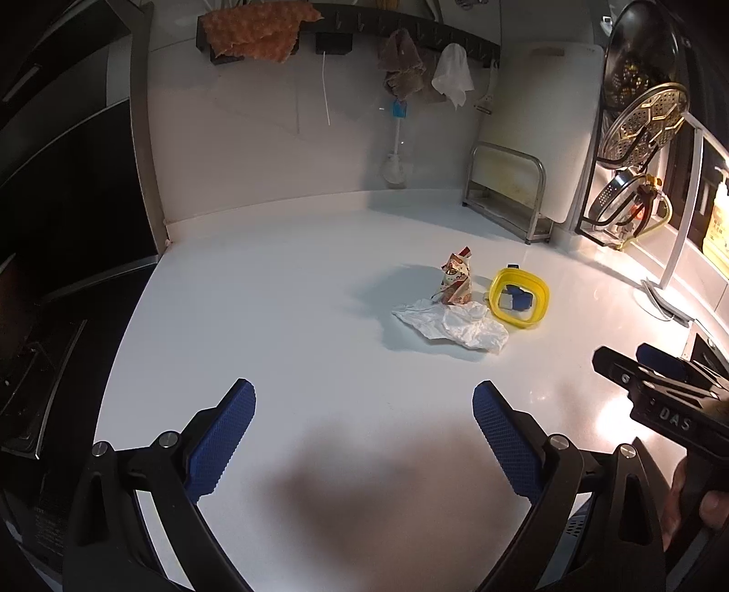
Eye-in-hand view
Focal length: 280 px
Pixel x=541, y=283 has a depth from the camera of 278 millimetres.
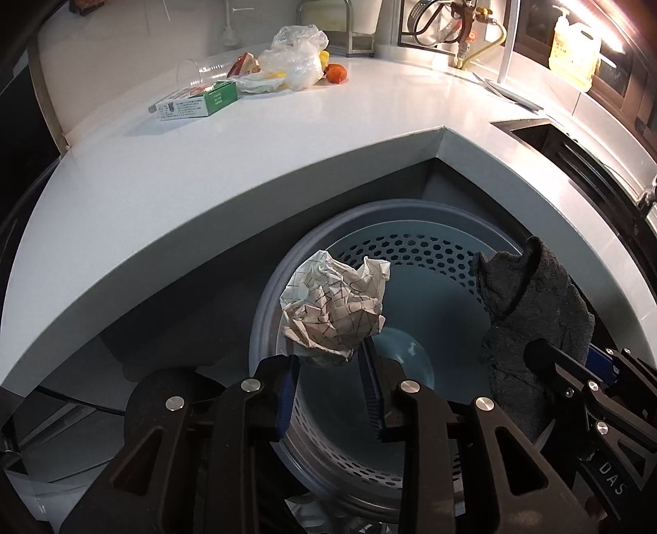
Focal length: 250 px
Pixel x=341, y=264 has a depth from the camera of 113 millimetres.
